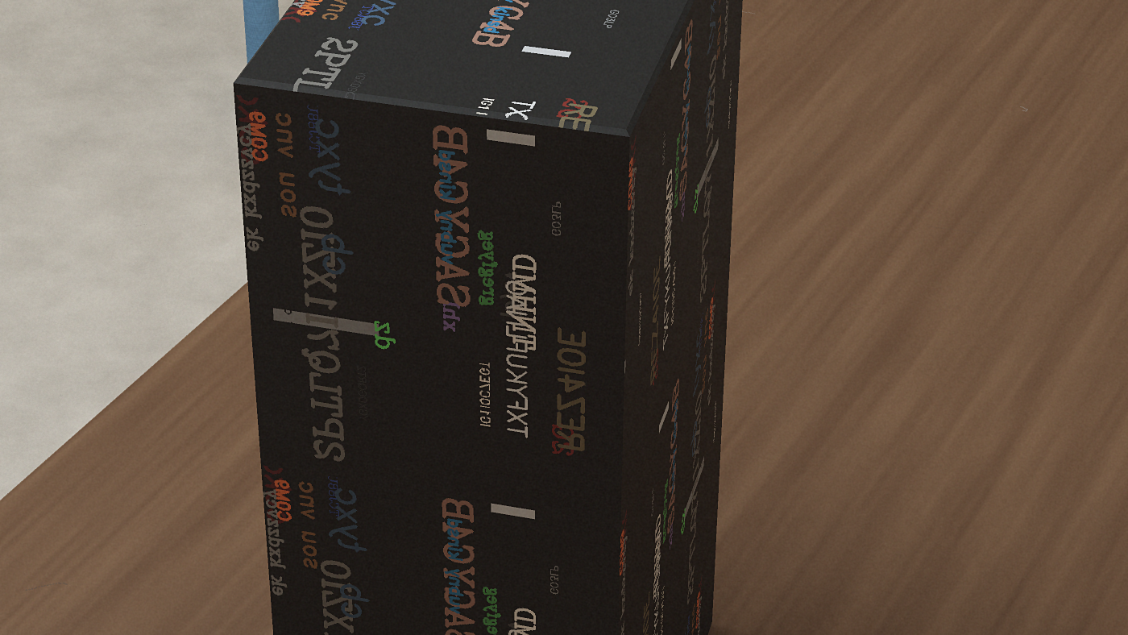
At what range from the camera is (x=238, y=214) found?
204.0 cm

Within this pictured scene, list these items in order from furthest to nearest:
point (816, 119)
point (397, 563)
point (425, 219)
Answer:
point (816, 119) > point (397, 563) > point (425, 219)

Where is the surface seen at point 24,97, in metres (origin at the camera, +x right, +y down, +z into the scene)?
(-0.443, -0.181, 2.188)

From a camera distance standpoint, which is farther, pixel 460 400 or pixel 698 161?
pixel 698 161

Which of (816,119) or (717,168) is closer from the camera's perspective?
(717,168)

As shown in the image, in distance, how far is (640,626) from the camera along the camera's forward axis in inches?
19.40

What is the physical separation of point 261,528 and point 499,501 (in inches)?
6.57

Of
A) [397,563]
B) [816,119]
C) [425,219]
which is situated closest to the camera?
[425,219]

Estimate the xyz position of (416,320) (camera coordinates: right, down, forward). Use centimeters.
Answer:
(-2.5, 0.0, 44.4)

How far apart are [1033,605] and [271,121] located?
245 mm

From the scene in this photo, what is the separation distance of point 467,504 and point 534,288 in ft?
0.159

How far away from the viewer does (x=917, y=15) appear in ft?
2.713

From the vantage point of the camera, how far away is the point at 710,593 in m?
0.579

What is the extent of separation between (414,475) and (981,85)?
0.374 meters

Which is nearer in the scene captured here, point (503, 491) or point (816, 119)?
point (503, 491)

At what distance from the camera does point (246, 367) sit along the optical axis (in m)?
0.669

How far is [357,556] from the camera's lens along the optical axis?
0.476 meters

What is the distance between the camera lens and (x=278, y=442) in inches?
18.35

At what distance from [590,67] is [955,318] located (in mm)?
279

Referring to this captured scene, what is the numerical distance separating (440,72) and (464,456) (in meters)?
0.069

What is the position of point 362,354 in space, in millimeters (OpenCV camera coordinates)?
(-34, 6, 451)

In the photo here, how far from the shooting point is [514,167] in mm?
422

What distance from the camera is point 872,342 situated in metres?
0.680
